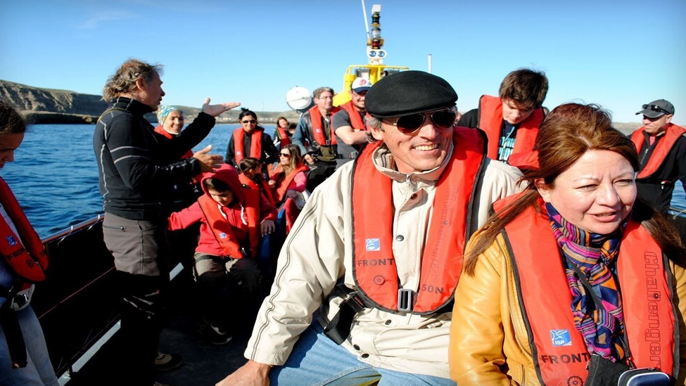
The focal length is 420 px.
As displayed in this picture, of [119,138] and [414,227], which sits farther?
[119,138]

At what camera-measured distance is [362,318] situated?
1727 mm

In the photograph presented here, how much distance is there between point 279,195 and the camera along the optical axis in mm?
5153

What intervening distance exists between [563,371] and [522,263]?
0.33 meters

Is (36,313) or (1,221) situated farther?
(36,313)

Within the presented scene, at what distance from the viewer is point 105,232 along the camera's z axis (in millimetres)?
2454

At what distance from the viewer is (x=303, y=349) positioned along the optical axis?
1.73 metres

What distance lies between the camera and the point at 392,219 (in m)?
1.70

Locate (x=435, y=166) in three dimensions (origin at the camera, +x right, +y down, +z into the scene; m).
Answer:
(0.37, -0.10, 1.67)

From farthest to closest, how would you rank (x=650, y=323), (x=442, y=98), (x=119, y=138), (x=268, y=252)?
(x=268, y=252) > (x=119, y=138) > (x=442, y=98) > (x=650, y=323)

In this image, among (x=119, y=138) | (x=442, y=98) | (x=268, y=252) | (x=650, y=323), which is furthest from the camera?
(x=268, y=252)

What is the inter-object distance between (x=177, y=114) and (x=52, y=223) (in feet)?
19.6

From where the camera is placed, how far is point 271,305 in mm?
1668

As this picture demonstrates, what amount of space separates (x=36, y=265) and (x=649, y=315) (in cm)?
238

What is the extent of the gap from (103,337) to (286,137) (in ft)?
22.6

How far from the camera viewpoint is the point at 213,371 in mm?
2855

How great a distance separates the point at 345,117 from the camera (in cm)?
407

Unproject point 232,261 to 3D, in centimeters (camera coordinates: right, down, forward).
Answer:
(-91, 57, 345)

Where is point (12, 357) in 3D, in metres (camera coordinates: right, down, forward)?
(-1.33, 0.66, 1.68)

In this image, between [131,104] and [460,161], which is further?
[131,104]

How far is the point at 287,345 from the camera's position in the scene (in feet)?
5.45

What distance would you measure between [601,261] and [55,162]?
21.7 meters

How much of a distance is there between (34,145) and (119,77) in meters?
29.2
